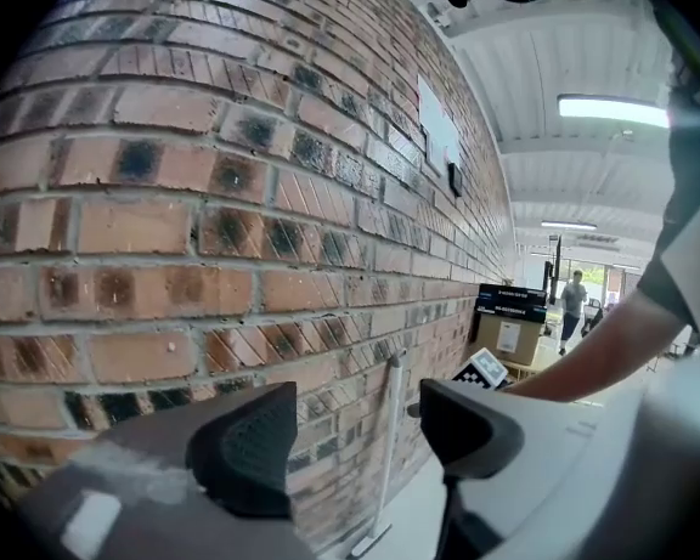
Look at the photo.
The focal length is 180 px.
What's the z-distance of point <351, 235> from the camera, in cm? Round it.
Approximately 26 cm.
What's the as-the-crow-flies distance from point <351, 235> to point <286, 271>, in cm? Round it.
I get 11 cm.
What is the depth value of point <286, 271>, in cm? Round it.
I'd estimate 21 cm.
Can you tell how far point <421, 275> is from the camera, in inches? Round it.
That's 16 in.
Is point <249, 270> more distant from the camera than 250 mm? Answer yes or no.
no
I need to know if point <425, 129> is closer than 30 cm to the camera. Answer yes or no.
no
